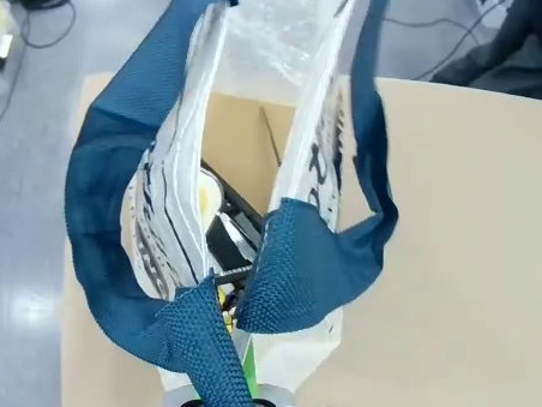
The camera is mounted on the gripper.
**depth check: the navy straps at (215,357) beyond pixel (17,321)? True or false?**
False

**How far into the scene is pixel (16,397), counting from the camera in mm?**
Roughly 1259 millimeters

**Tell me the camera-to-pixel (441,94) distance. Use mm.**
Roughly 561 millimeters

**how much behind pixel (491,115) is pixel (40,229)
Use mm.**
Roughly 853 millimeters

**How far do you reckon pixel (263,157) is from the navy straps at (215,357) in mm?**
Roughly 401 millimeters

